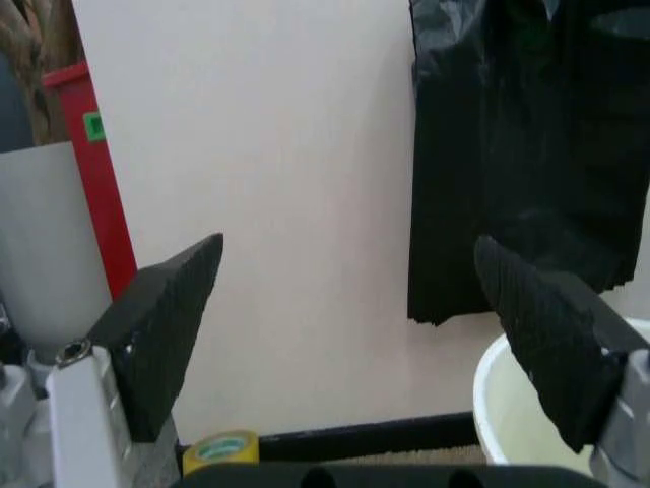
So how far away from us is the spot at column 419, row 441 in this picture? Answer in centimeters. 58.7 cm
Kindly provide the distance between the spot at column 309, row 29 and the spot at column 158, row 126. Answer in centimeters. 25.2 cm
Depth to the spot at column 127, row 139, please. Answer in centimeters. 50.3 cm
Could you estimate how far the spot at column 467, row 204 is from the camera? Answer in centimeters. 43.3 cm
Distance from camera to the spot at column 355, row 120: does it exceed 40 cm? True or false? true
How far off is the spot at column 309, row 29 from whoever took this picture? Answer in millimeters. 461 mm
